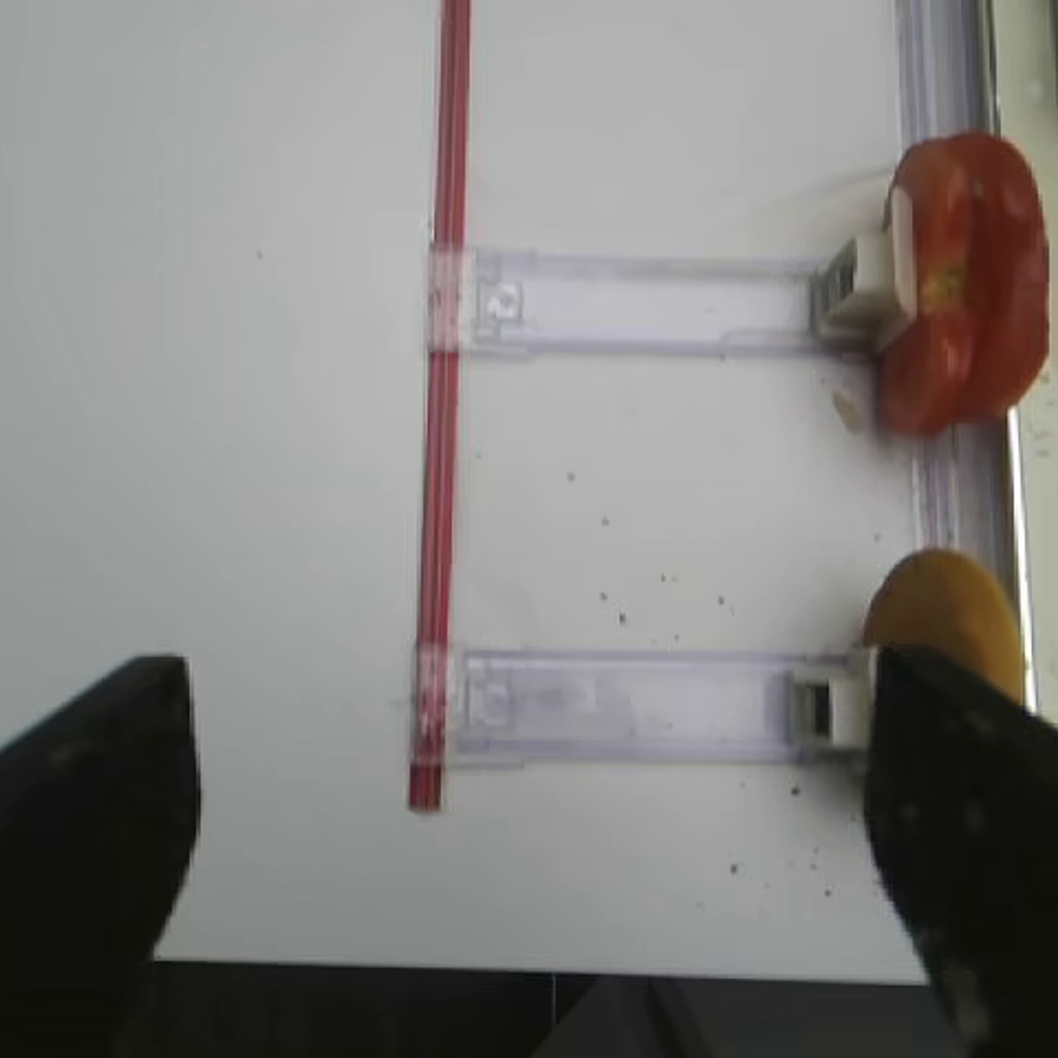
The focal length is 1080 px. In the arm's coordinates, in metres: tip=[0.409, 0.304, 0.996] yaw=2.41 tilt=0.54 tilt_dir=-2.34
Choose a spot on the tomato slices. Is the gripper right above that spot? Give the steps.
Tomato slices: pixel (968, 276)
Spot straight below the gripper: (508, 680)
Offset right in the image ≈ 0.134 m
Offset up in the image ≈ 0.117 m
Image right, in the arm's axes = (cos(yaw), sin(yaw)) = (cos(2.41), sin(2.41)) = (-0.744, 0.668)
Image up, in the arm's axes = (-sin(yaw), cos(yaw)) = (-0.668, -0.744)
Move = offset right · image right + offset up · image up = 0.134 · (-0.744, 0.668) + 0.117 · (-0.668, -0.744) = (-0.178, 0.002) m
Target = tip + move = (0.409, 0.304) + (-0.178, 0.002) = (0.231, 0.306) m
Length of the move = √((-0.178)² + 0.002²) = 0.178 m
Lined up (within 0.02 m)? 0.178 ≥ 0.02, so no
